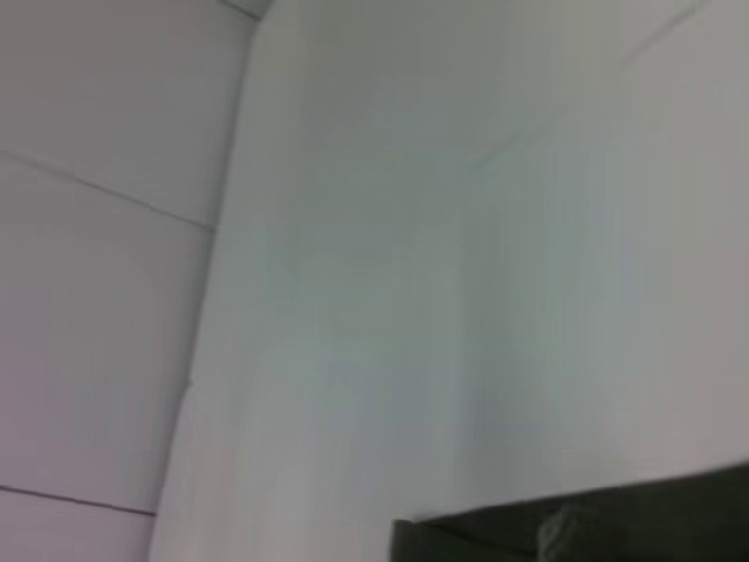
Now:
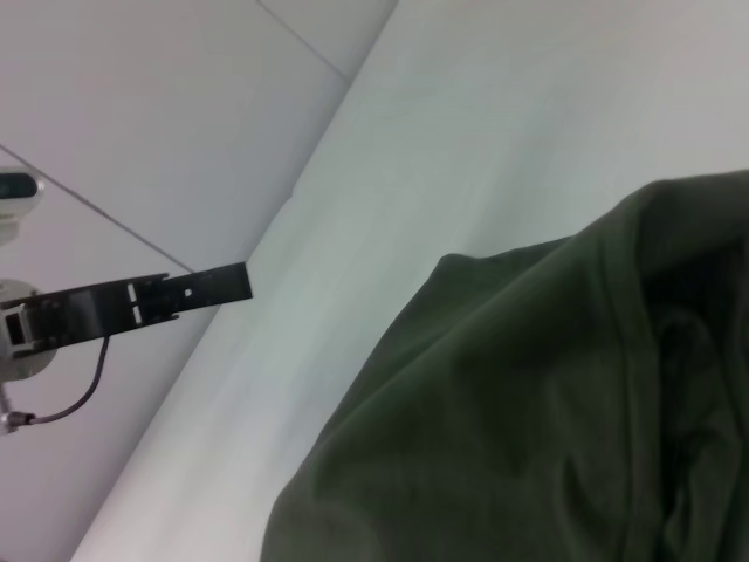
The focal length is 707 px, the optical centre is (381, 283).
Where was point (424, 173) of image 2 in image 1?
[336, 368]
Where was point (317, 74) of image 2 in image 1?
[176, 233]
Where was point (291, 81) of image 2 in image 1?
[151, 251]
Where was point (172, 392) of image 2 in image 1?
out of view
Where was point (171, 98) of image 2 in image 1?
[20, 323]
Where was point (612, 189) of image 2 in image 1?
[586, 427]
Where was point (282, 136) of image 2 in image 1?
[160, 314]
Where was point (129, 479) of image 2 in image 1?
out of view
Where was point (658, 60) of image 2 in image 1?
[570, 234]
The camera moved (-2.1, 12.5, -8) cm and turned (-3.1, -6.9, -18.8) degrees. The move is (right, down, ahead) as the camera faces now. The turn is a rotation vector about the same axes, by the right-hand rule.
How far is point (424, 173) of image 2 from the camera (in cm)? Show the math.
Match in image 1: (336, 368)
Lens distortion: small
Without the rotation = (336, 368) rotated by (3.1, 6.9, 18.8) degrees = (401, 325)
Disparity in y = 325 − 173 = 152 px
Pixels from centre = 325 − 283 = 42 px
Depth = (focal length × move down − pixels from centre × move ahead) / disparity = (707 × 12.5 − 42 × (-8)) / 152 = (8837.5 − (-336)) / 152 = 9173.5 / 152 = 60.4 cm
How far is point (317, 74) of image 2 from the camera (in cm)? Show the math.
Match in image 1: (176, 233)
Lens distortion: small
Without the rotation = (176, 233) rotated by (3.1, 6.9, 18.8) degrees = (295, 148)
Disparity in y = 148 − 74 = 74 px
Pixels from centre = 148 − 283 = -135 px
Depth = (focal length × move down − pixels from centre × move ahead) / disparity = (707 × 12.5 − (-135) × (-8)) / 74 = (8837.5 − 1080) / 74 = 7757.5 / 74 = 104.8 cm
